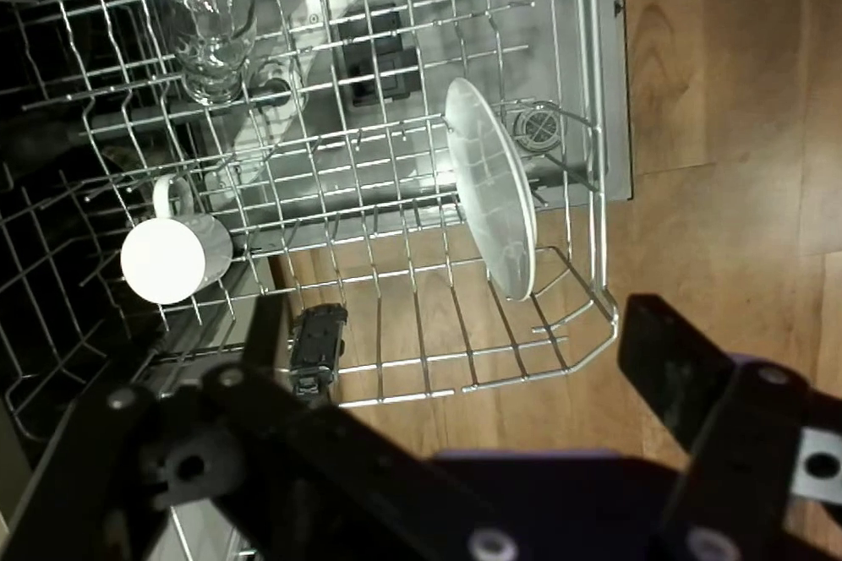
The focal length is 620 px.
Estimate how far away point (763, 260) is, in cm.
124.2
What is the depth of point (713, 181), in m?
1.197
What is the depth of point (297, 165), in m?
0.661
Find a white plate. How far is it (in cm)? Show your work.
Location: (491, 189)
Edge pixels: (464, 78), (523, 300)
Size in pixels = √((523 − 464)² + (300 − 78)²) = 230 px
Actual size ≈ 19.3 cm
Depth = focal length × actual size ÷ size in pixels = 620 × 19.3 ÷ 230 = 52.0 cm
